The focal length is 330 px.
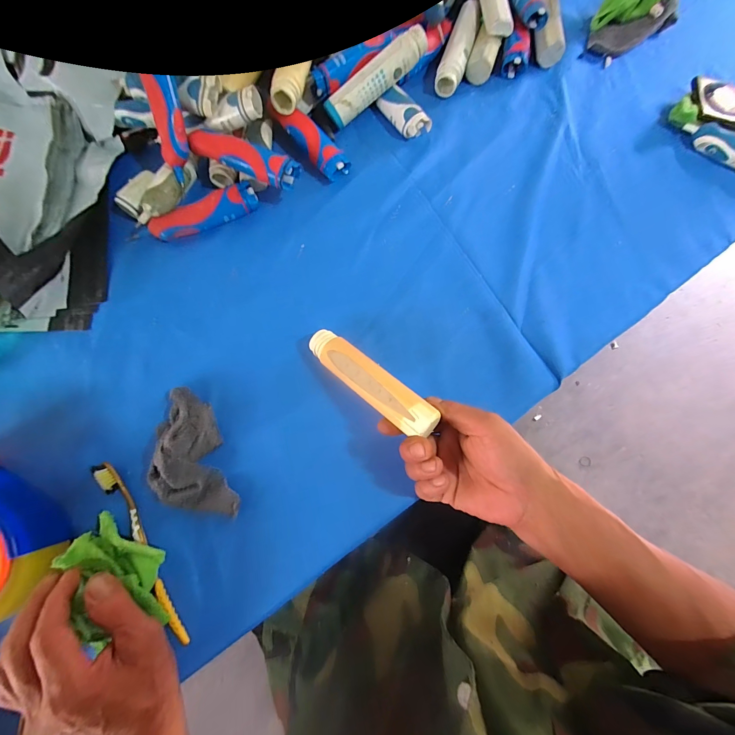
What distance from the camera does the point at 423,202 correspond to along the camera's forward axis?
41.9cm

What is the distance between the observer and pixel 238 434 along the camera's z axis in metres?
0.356

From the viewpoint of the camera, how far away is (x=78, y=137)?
1.367 feet

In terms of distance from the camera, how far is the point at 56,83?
39.8 centimetres

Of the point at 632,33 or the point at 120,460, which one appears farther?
the point at 632,33

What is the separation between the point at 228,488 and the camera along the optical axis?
328mm

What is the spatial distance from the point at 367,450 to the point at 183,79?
1.463ft

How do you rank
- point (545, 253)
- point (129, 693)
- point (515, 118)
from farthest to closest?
point (515, 118)
point (545, 253)
point (129, 693)

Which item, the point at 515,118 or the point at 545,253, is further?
the point at 515,118

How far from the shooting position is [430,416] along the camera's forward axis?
291mm

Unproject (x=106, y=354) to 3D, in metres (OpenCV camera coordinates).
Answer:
(-0.290, -0.015, 0.370)

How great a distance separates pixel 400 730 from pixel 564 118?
27.65 inches

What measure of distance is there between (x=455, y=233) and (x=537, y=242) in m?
0.100

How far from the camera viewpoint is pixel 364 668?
1.208 ft

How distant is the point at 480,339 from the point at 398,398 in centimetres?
13.9

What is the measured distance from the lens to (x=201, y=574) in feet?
1.064

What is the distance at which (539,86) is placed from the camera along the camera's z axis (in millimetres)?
468

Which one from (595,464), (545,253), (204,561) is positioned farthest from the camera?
(595,464)

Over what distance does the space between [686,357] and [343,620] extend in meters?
1.212

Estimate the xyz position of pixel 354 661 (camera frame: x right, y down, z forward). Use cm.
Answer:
(-1.5, 33.0, 37.4)

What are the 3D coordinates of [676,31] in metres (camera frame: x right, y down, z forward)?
(0.459, -0.499, 0.494)

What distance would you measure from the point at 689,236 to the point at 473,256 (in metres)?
0.264

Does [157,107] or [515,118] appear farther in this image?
[515,118]
